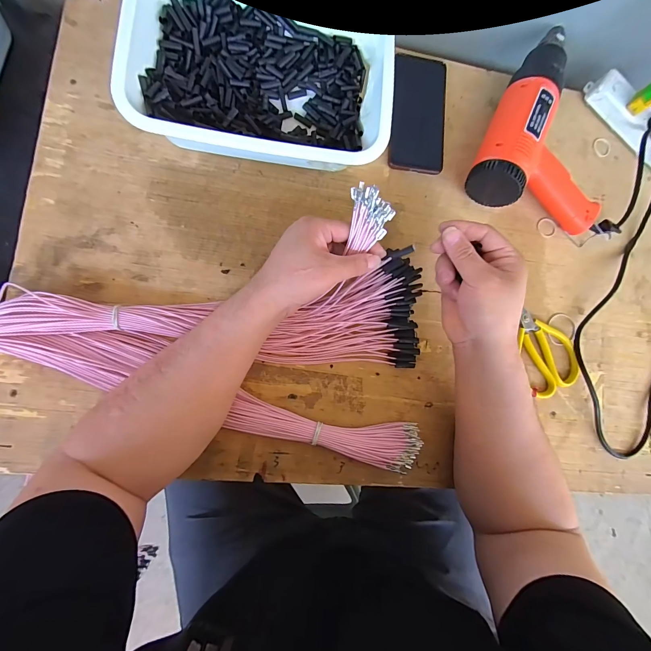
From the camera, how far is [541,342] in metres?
0.440

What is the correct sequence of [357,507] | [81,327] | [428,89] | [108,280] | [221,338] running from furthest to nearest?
[357,507]
[428,89]
[108,280]
[81,327]
[221,338]

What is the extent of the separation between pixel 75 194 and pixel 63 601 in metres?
0.387

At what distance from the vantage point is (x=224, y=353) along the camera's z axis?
299 mm

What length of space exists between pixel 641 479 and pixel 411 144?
1.879 feet

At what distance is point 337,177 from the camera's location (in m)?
0.422

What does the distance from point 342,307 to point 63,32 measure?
47.3 centimetres

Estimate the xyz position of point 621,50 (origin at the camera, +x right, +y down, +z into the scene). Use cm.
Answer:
(44.2, -41.0, 47.7)

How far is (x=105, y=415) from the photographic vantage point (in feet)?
0.925

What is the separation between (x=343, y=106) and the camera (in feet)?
1.356

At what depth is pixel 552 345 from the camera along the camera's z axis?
0.453 metres

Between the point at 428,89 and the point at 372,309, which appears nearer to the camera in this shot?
the point at 372,309

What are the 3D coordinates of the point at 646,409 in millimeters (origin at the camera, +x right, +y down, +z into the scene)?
(465, 122, 462)

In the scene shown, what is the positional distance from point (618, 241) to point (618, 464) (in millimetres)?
322

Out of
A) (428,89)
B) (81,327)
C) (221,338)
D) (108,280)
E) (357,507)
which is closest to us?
(221,338)

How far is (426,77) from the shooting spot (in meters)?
0.441

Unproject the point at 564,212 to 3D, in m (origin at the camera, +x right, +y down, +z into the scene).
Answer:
(0.325, -0.154, 0.433)

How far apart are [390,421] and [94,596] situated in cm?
31.5

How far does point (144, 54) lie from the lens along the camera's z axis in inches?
13.79

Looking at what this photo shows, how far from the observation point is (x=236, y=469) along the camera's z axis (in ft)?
1.225

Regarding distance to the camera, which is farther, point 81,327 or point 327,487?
point 327,487

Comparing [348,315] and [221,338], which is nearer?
[221,338]

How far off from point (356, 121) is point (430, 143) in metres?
0.108
